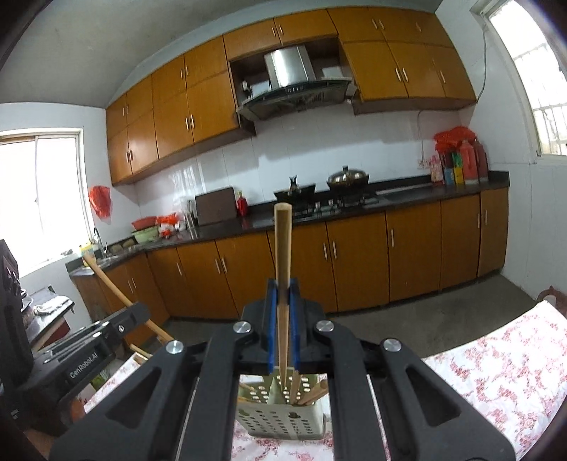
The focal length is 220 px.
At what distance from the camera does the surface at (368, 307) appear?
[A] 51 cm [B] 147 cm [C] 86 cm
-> B
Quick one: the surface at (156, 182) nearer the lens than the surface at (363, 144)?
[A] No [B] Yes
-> A
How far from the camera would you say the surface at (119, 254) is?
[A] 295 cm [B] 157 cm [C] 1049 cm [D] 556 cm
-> B
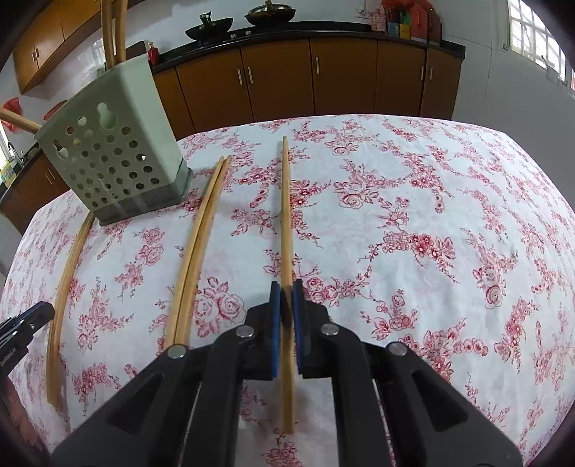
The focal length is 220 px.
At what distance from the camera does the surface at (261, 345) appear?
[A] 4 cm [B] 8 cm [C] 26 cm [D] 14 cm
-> B
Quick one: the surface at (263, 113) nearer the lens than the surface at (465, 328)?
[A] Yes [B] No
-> B
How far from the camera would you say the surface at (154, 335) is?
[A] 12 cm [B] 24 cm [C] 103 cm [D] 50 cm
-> A
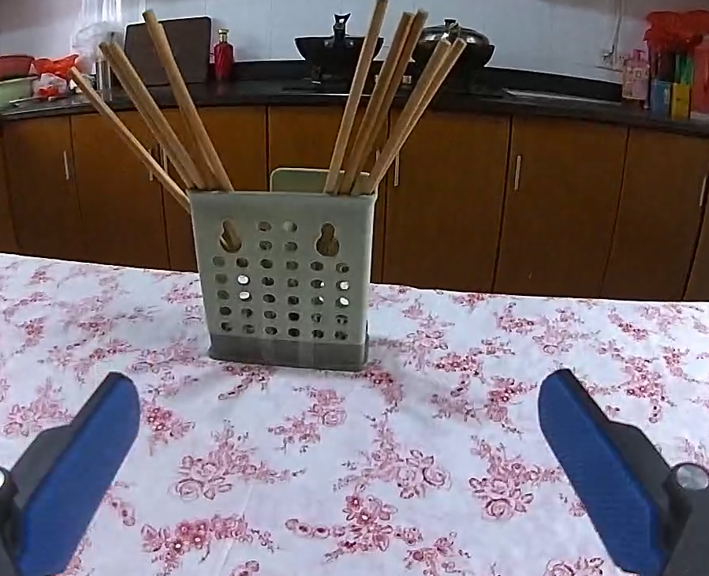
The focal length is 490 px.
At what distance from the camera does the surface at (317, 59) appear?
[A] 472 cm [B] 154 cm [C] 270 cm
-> B
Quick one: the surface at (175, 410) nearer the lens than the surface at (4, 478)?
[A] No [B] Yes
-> A
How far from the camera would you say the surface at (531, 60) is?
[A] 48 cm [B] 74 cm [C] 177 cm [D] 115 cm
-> C
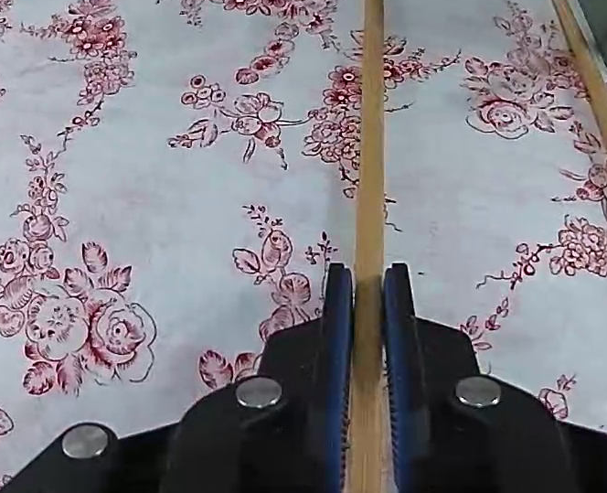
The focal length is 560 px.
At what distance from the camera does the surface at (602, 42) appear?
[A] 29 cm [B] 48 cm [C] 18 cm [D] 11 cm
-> C
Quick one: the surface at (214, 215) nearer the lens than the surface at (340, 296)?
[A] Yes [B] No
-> B
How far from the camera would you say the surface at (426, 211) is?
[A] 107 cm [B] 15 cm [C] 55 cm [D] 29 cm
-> B
